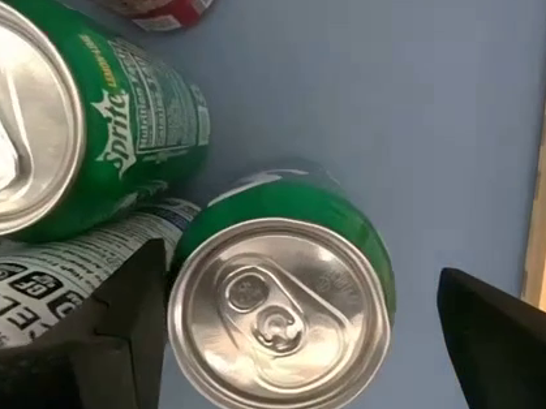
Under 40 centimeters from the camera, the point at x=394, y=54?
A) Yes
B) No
A) Yes
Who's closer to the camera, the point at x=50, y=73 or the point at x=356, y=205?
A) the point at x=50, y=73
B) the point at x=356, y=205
A) the point at x=50, y=73
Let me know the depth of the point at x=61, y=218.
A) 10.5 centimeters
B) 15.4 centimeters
A) 10.5 centimeters
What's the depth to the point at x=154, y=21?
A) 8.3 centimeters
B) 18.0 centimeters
B) 18.0 centimeters
